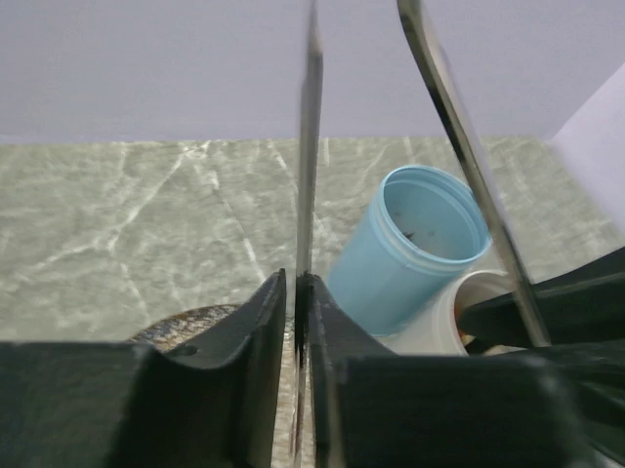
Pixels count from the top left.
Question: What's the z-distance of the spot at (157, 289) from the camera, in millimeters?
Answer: about 381 millimeters

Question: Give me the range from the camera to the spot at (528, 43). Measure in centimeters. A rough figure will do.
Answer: about 56 centimeters

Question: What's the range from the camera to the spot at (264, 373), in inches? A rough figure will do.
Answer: about 4 inches

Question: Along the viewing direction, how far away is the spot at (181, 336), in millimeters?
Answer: about 347 millimeters

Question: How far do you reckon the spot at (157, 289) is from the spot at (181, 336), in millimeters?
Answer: about 63 millimeters

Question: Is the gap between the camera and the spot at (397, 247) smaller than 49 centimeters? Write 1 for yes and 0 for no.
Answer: 1

